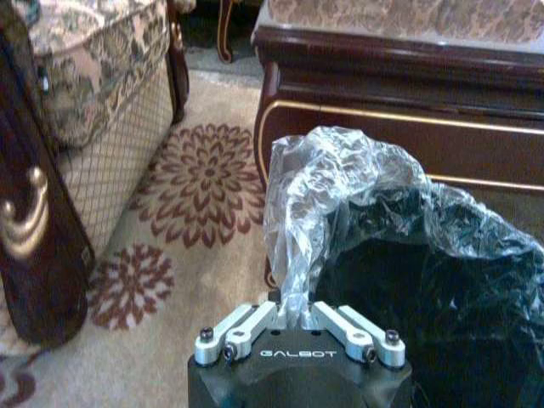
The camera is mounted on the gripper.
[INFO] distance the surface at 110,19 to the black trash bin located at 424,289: 74.9 centimetres
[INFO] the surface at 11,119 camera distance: 45.0 centimetres
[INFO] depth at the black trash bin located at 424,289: 24.8 centimetres
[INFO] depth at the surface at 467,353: 23.8 centimetres
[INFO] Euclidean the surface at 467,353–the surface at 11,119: 67.1 centimetres
